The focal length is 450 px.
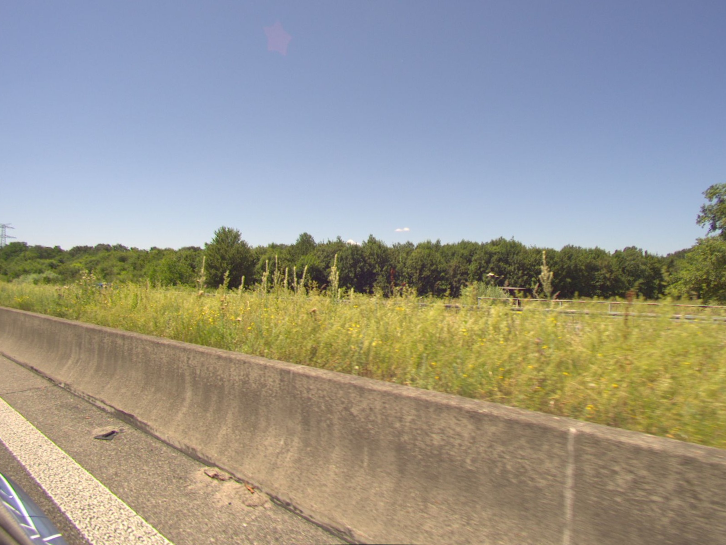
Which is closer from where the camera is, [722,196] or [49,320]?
[49,320]

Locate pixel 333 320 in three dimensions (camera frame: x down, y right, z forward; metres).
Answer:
(0.67, -0.42, 6.58)

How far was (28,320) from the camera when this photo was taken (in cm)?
837

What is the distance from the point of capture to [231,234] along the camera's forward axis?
79.7 meters

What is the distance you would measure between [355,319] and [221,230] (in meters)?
77.3

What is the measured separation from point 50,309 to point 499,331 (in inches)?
349

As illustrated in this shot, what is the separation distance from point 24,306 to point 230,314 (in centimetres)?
548

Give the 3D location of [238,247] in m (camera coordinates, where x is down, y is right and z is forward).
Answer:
(-4.07, -20.60, 75.94)

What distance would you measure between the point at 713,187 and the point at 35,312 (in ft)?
150

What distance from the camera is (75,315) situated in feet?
24.3

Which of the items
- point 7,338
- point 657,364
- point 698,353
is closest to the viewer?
point 657,364

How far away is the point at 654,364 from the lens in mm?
2601

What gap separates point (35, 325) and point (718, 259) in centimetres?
4181

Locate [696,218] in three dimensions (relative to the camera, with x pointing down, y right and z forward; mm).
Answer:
(-4410, 28045, 37281)

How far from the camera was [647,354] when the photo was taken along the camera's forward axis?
8.93 ft

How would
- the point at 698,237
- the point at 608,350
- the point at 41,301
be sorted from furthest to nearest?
the point at 698,237, the point at 41,301, the point at 608,350

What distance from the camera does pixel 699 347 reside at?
256cm

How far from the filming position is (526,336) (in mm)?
3444

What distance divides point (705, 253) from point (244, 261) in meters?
61.8

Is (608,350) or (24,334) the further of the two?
(24,334)

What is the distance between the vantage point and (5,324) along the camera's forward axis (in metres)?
9.58

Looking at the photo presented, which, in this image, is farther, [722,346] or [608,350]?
[722,346]

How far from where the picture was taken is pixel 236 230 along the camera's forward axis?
78765 mm
